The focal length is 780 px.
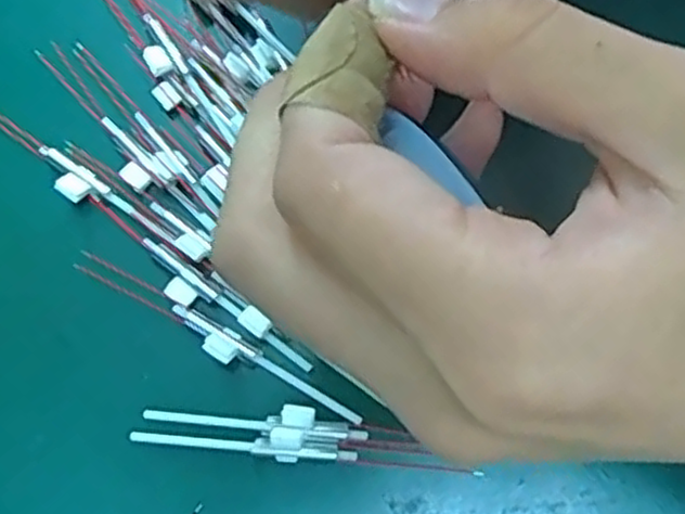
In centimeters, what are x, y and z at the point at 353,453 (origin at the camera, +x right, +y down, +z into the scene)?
(0.3, 5.2, 20.6)

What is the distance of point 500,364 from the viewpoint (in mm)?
95

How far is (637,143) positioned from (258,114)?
6.2cm

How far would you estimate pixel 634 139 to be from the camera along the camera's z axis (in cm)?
11.1

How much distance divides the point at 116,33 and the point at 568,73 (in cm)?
17.0

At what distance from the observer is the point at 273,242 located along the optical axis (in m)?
0.121

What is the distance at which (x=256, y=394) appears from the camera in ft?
0.700

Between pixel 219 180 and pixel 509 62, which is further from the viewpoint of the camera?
pixel 219 180

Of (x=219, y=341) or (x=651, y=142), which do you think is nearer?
(x=651, y=142)

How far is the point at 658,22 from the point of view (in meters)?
0.273

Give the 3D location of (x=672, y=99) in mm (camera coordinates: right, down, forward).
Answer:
(46, -22, 109)

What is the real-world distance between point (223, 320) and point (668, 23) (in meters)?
0.185

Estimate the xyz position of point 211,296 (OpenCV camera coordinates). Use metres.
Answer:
(-0.036, 0.011, 0.219)

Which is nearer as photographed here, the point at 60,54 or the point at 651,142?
the point at 651,142

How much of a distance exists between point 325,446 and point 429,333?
0.113 m

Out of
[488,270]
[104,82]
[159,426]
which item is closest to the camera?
[488,270]

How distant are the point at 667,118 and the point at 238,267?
0.067 meters

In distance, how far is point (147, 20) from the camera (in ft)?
0.789

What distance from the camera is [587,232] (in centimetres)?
10.2

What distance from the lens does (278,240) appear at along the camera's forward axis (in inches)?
4.74

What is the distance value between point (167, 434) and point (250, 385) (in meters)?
0.025

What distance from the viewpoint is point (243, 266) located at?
123 mm

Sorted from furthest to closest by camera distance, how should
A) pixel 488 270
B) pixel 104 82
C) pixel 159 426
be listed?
pixel 104 82
pixel 159 426
pixel 488 270
